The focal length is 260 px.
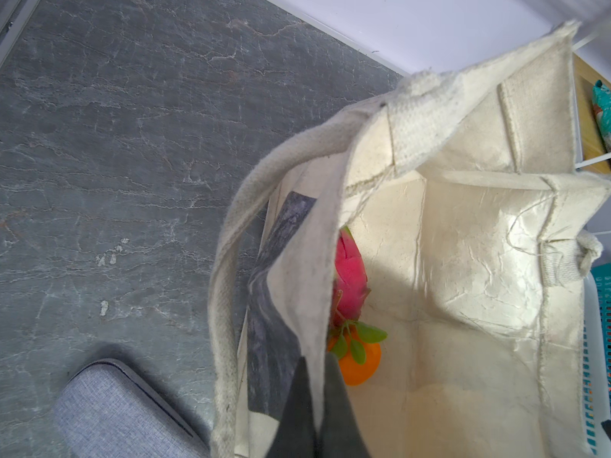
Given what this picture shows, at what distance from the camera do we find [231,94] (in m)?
0.371

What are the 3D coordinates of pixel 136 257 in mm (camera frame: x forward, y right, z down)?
(295, -190, 30)

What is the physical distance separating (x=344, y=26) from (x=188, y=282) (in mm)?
485

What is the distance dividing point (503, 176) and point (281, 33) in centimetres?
39.7

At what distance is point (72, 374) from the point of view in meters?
0.259

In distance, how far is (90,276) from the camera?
0.913ft

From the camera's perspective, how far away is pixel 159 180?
1.041 ft

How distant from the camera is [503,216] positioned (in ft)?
0.794

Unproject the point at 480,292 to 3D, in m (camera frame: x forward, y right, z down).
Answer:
(0.281, 0.194, 0.065)

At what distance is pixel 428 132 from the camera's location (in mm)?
87

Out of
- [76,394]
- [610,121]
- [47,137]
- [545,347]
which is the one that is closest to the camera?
[76,394]

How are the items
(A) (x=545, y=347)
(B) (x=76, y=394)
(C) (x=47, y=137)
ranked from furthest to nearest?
(C) (x=47, y=137)
(A) (x=545, y=347)
(B) (x=76, y=394)

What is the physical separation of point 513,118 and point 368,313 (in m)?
0.264

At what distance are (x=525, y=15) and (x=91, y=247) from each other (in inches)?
27.27

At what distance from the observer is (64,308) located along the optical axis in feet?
0.874

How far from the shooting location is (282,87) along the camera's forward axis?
15.82 inches

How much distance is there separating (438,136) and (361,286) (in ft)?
0.755

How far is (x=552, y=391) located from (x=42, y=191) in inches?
21.93

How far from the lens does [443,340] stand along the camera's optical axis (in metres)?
0.314

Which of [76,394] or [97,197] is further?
[97,197]

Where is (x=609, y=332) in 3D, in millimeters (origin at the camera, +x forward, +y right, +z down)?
(437, 531, 170)

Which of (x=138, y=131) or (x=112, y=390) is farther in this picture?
(x=138, y=131)

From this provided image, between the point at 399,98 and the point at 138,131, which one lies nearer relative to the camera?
the point at 399,98
